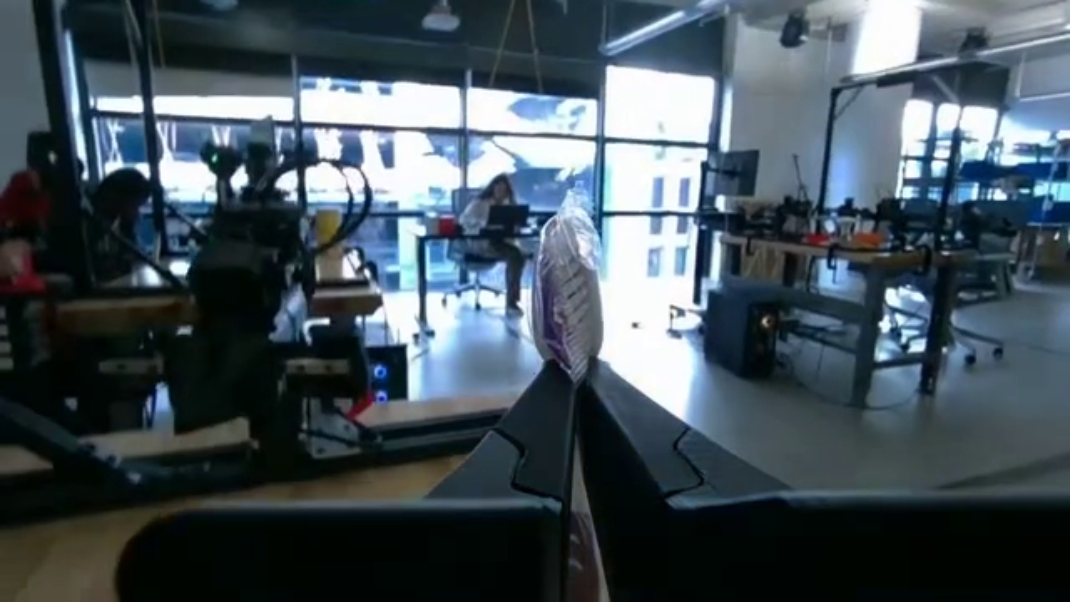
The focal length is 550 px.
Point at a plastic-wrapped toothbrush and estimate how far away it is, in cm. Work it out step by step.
Location: (565, 298)
Opposite edges: (534, 287), (598, 285)
Apparent size = √((598 − 534)² + (287 − 285)²) = 64 px
Actual size ≈ 1.3 cm
Distance = focal length × actual size / apparent size = 550 × 1.3 / 64 = 11.2 cm
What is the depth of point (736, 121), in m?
5.019
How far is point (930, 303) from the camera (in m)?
3.139
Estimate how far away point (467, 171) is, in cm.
447.8
